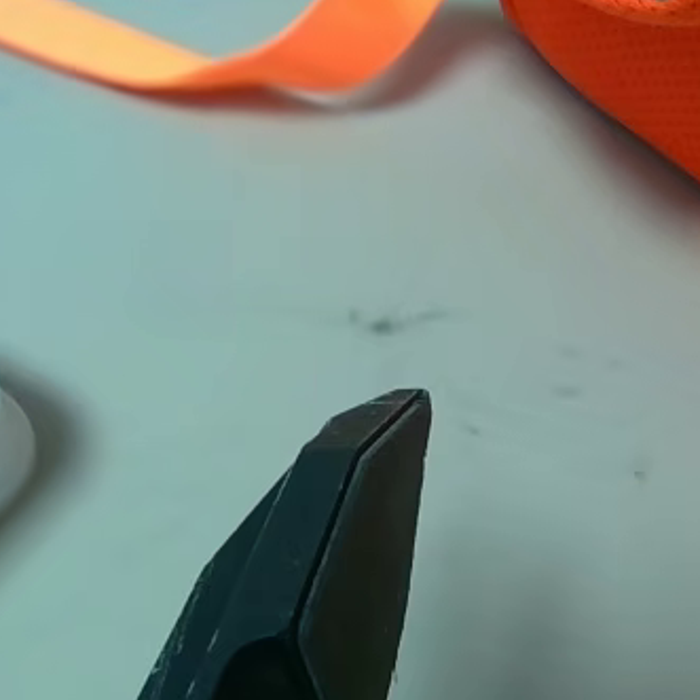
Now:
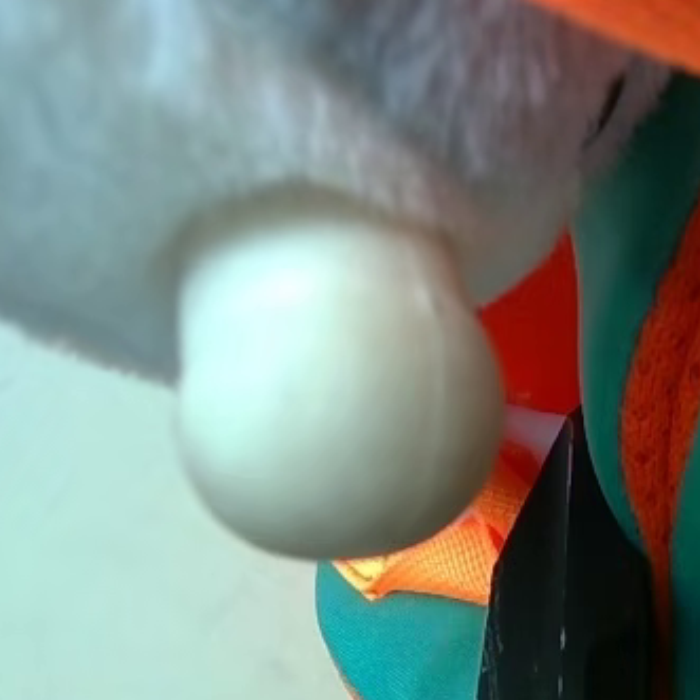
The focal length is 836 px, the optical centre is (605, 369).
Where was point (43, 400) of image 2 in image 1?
out of view
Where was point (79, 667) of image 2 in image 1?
out of view
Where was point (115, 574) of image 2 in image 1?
out of view
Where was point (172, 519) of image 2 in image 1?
out of view
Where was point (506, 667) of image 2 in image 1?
on the gripper
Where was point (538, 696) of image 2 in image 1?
on the gripper
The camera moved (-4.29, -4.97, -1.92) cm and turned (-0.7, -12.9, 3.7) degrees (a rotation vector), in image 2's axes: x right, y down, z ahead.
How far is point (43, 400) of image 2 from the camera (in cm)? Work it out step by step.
In image 1: out of view, so can't triangulate
Estimated depth ≈ 25.3 cm
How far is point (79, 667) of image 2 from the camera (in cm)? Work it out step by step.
In image 1: out of view, so can't triangulate
Estimated depth ≈ 20.9 cm
